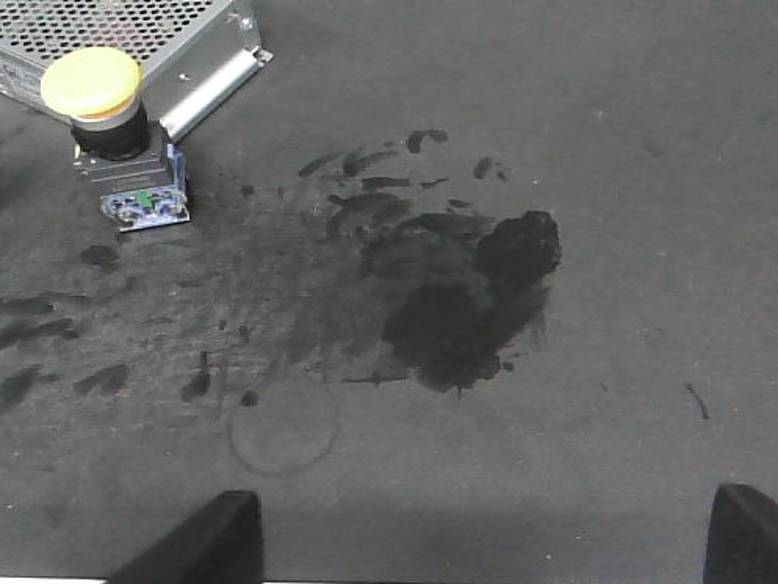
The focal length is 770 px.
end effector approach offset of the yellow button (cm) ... 23
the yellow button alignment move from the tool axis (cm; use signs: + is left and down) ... [+16, -6]
